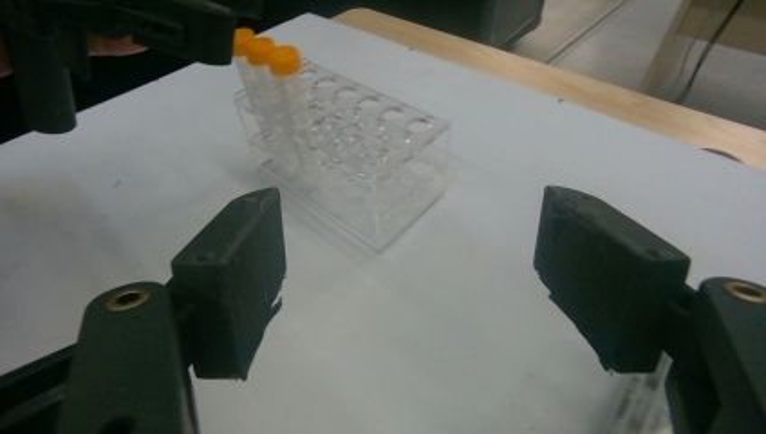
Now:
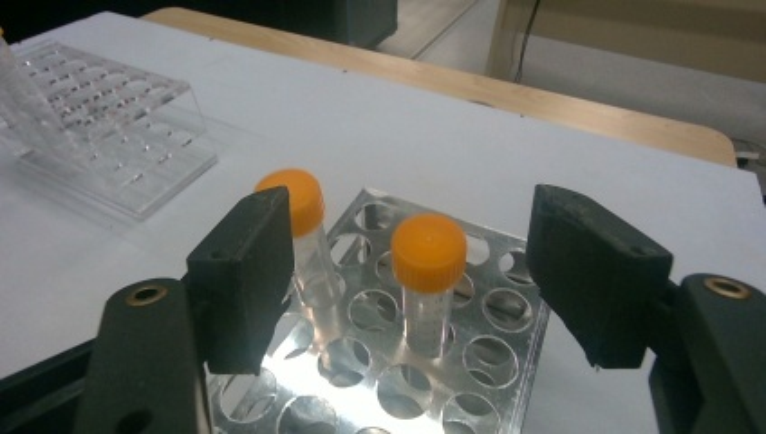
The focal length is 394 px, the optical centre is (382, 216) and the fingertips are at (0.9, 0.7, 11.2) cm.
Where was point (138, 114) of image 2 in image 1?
[407, 157]
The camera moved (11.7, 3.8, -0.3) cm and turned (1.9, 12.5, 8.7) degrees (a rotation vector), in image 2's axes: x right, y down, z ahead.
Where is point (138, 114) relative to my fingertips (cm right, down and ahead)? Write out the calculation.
Same point in image 1: (407, 157)
Lens distortion: small
With the camera's turn undone = (407, 157) rotated by (-1.9, -12.5, -8.7) degrees = (313, 173)
Disparity in x = 313 - 138 = 175 px
Pixels from centre = 313 - 382 = -69 px
Depth = (focal length * move right - pixels from centre * move ahead) / disparity = (394 * 11.7 - (-69) * (-0.3)) / 175 = (4609.8 - 20.7) / 175 = 4589.1 / 175 = 26.2 cm
Right of the camera ≈ -16.4 cm
Down from the camera ≈ -6.8 cm
Offset = (right, down, depth) - fingertips = (-16.4, -6.8, 26.2) - (0.9, 0.7, 11.2) = (-17.3, -7.5, 15.0) cm
Is that point where the fingertips would close? no
